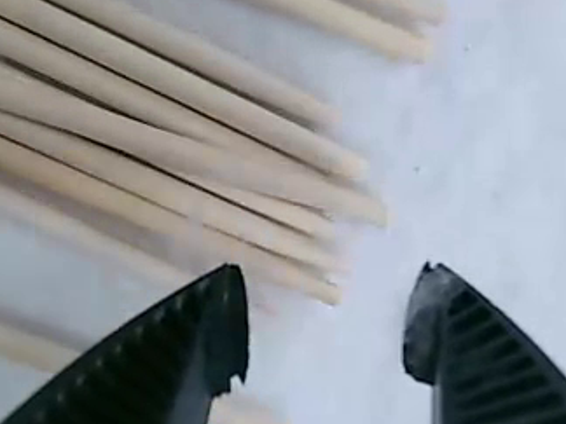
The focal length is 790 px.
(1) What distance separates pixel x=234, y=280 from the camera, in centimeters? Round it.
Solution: approx. 14 cm
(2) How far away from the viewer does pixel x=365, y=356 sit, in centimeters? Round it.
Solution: approx. 17 cm
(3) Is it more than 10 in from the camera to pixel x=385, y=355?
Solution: no
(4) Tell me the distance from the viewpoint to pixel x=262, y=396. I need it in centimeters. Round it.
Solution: approx. 17 cm
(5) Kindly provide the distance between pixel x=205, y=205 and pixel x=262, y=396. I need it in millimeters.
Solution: approx. 44 mm
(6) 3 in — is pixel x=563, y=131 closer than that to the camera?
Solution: no
